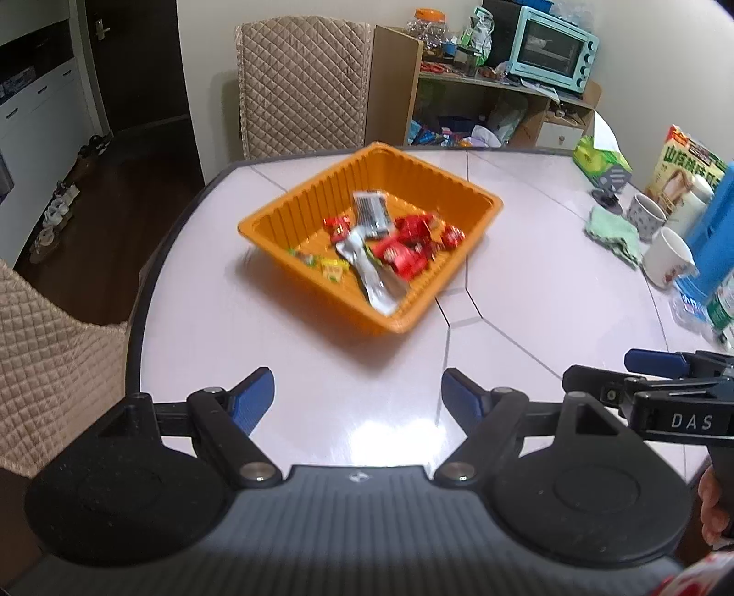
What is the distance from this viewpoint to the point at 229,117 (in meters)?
1.195

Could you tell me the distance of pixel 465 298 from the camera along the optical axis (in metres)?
0.398

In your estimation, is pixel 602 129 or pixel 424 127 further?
pixel 424 127

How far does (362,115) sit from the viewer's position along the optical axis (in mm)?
1098

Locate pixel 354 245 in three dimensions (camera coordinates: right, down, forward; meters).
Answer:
(-0.005, -0.053, 0.403)

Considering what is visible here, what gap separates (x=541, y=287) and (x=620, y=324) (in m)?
0.145

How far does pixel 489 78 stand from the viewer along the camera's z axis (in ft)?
3.166

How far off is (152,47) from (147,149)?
856 mm

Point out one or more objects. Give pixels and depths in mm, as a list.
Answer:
- green cloth (614, 231): 488 mm
- white table (285, 321): 359 mm
- orange tray (403, 318): 288 mm
- quilted chair (300, 87): 970 mm

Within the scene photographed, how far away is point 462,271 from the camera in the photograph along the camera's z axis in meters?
0.426

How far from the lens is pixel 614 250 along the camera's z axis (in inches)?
19.08

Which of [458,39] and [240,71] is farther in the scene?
[458,39]

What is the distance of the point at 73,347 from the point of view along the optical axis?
61.8 cm

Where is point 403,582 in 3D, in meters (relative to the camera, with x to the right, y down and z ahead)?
(0.006, 0.041, 0.034)

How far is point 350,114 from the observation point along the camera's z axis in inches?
42.68

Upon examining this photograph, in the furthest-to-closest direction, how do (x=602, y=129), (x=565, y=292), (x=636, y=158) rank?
(x=636, y=158) → (x=602, y=129) → (x=565, y=292)

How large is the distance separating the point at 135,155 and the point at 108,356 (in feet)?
6.756

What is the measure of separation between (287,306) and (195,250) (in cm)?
16.2
